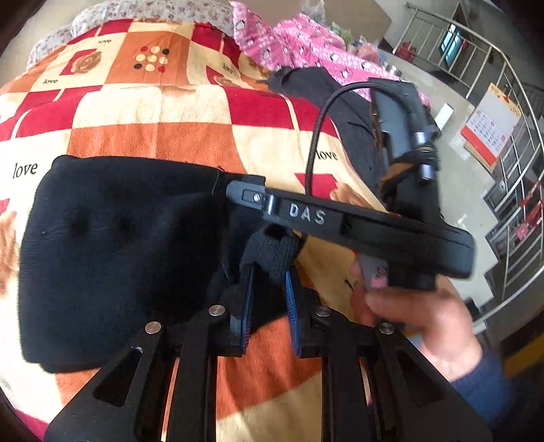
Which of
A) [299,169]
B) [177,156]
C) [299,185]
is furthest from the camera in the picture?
[299,169]

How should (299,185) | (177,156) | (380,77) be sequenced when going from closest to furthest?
(177,156) → (299,185) → (380,77)

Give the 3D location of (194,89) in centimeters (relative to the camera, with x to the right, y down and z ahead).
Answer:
(-12.5, -22.2, 28.3)

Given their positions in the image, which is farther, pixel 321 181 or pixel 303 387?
pixel 321 181

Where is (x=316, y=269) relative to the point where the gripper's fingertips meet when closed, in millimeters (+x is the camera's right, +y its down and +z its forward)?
(49, 14, 79)

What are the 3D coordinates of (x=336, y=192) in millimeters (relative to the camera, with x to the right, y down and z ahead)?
(109, -48, 326)

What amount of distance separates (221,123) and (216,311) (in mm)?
293

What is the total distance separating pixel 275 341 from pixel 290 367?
0.03 m

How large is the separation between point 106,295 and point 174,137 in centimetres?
22.5

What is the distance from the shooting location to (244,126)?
1.036 ft

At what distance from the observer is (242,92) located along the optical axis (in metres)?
0.33

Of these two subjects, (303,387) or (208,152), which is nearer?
(303,387)

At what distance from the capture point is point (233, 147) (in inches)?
11.56

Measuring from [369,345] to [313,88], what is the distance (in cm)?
80.8

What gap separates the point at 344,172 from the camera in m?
0.38

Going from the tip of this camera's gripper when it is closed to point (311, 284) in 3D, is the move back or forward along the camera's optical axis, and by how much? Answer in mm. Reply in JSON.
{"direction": "forward", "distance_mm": 65}

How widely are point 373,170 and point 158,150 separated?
2.078 ft

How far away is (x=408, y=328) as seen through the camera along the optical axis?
96 millimetres

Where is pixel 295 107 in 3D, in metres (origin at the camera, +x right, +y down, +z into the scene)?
(0.053, -0.236, 0.382)

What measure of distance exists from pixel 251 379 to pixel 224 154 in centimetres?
26.7

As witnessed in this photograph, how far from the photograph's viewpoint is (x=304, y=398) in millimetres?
116

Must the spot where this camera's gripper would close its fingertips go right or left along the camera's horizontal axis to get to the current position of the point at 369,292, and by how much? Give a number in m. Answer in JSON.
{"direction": "right", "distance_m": 0.056}

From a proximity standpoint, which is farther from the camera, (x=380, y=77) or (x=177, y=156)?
(x=380, y=77)

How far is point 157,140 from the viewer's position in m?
0.24

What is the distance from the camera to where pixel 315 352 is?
0.216ft

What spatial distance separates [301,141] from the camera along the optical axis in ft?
1.22

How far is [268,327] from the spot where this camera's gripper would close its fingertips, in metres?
0.05
